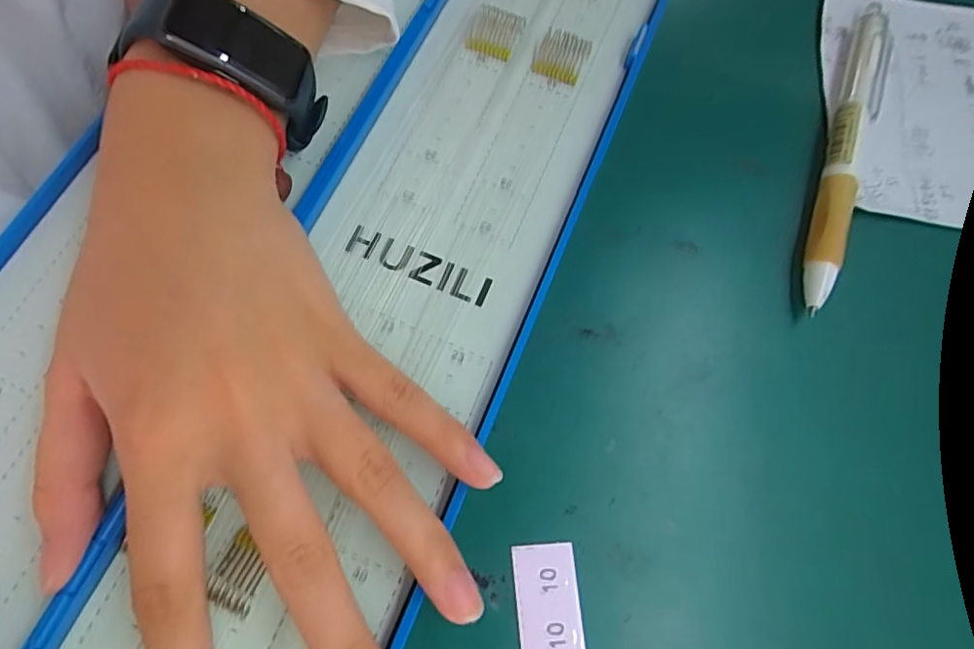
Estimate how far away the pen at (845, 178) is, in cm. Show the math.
Edge pixels: (874, 2), (811, 314)
True size parallel to the image plane: about 12.0 cm
Size in pixels = sqrt((874 - 811)^2 + (314 - 2)^2) = 318 px
Focal length: about 560 px
Distance from the camera = focal length * true size / size in pixels = 560 * 12.0 / 318 = 21.1 cm
